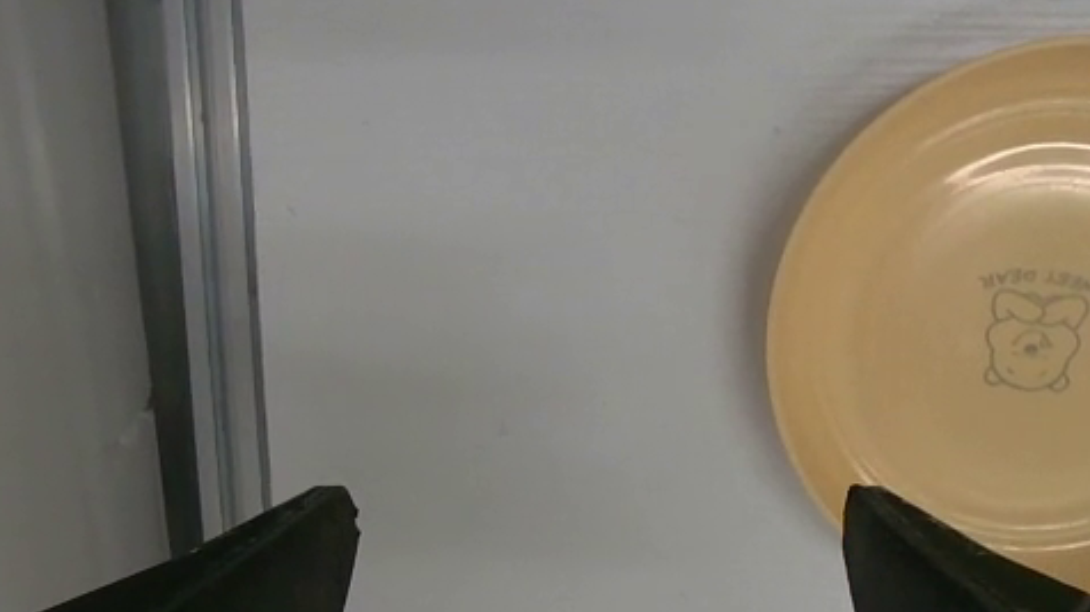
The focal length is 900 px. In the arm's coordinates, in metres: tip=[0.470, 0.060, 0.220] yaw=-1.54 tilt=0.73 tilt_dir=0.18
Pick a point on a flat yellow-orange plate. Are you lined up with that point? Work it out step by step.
Flat yellow-orange plate: pixel (1056, 315)
Going straight down, the gripper lands at: (681, 362)
Error right in the picture ≈ 0.134 m
Error up in the picture ≈ 0.018 m
Picture right, in the arm's axes = (cos(yaw), sin(yaw)) = (cos(-1.54), sin(-1.54)) = (0.031, -1.000)
Picture up, in the arm's axes = (-sin(yaw), cos(yaw)) = (1.000, 0.031)
Move = error right · picture right + error up · picture up = 0.134 · (0.031, -1.000) + 0.018 · (1.000, 0.031) = (0.022, -0.133) m
Target = tip + move = (0.470, 0.060) + (0.022, -0.133) = (0.492, -0.073) m
Length of the move = √(0.022² + (-0.133)²) = 0.135 m
Lined up (within 0.02 m)? 0.135 ≥ 0.02, so no
